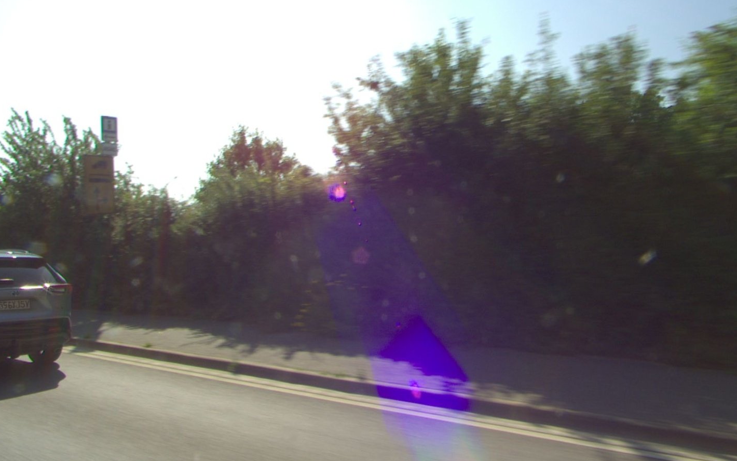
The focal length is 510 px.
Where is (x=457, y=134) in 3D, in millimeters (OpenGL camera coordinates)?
(1451, 1499, -8374)

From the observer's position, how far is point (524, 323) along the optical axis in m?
7.51

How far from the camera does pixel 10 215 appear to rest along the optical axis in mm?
15656

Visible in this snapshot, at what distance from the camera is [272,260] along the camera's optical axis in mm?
10357

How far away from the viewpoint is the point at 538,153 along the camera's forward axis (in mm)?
7664

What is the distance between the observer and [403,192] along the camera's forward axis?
28.5ft

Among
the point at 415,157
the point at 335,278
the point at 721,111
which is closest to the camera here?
the point at 721,111

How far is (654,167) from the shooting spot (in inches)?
265

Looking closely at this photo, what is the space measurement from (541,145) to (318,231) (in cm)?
430

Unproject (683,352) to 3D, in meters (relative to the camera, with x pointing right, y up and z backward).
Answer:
(4.03, -1.50, -6.46)

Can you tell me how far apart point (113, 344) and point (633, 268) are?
832 cm

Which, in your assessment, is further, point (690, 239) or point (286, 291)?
point (286, 291)

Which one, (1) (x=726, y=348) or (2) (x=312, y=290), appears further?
(2) (x=312, y=290)

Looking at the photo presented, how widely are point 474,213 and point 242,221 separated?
5.16 meters

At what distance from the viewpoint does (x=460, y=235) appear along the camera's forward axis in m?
8.35

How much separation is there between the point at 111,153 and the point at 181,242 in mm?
3846

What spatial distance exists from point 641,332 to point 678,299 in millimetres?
633

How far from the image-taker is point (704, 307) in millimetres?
6635

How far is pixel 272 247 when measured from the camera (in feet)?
34.1

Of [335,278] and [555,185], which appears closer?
[555,185]

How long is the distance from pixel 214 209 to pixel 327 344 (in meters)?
4.75

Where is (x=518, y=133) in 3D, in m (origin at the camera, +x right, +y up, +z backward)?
(2.19, 1.36, -7.50)

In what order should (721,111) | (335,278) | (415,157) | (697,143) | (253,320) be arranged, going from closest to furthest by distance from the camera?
(721,111) → (697,143) → (415,157) → (335,278) → (253,320)
